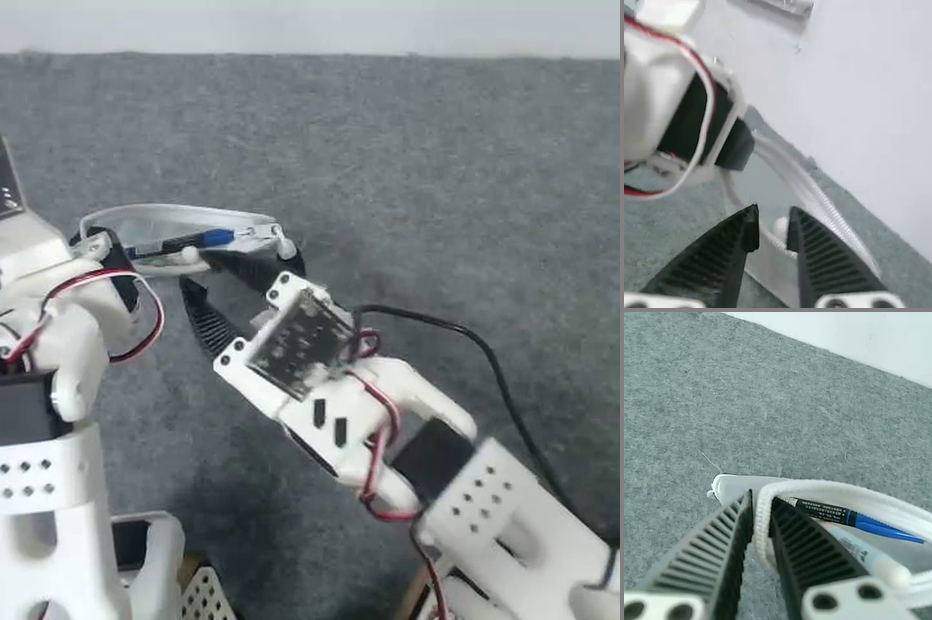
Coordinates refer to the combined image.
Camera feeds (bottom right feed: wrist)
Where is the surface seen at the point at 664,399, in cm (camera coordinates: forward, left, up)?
(39.8, 15.3, 9.0)

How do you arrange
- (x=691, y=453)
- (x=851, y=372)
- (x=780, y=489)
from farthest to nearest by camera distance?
1. (x=851, y=372)
2. (x=691, y=453)
3. (x=780, y=489)

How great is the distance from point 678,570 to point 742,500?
0.05 metres

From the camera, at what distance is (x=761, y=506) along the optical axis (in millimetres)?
122

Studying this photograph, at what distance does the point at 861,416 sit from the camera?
17.72 inches

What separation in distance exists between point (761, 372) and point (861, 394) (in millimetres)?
165

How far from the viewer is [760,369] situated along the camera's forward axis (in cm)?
45.4

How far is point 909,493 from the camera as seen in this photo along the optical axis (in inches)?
15.70

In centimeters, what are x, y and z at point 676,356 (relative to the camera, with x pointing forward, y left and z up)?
(43.4, 15.0, 16.1)

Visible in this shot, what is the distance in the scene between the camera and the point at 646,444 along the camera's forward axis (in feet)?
1.19

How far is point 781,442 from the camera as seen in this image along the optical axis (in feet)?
1.32

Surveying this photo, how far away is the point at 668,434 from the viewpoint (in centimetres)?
37.5

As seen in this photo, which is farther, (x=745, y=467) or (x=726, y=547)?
(x=745, y=467)

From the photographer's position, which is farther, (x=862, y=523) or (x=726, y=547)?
(x=862, y=523)

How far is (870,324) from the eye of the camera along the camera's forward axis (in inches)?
18.15

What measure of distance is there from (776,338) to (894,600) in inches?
19.01
